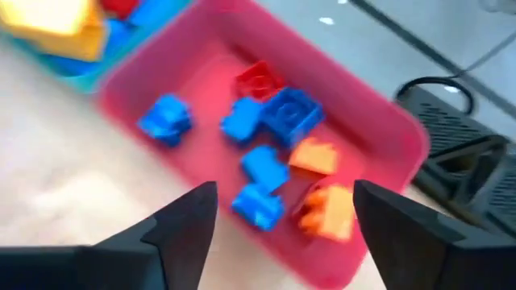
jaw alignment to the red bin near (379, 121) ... Right by 75 mm; up by 7 mm.
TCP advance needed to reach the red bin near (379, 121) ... 86 mm.
